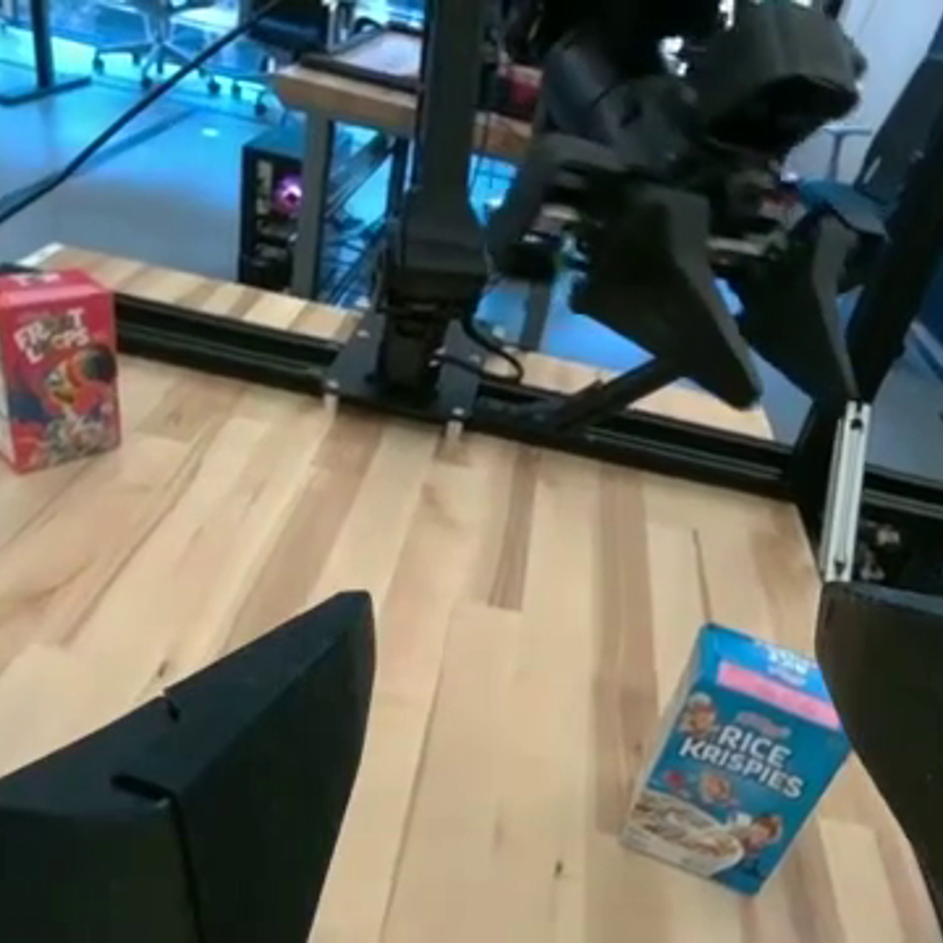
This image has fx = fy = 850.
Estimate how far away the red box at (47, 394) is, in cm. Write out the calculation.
Actual size ≈ 13.0 cm
Edges: (39, 273), (52, 463)
Size in the image = √((52 − 39)² + (463 − 273)²) = 190 px
Depth = focal length × actual size ÷ size in the image = 850 × 13.0 ÷ 190 = 58.2 cm
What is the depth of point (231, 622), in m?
0.511
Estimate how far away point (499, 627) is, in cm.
56.2
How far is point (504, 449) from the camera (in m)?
0.755
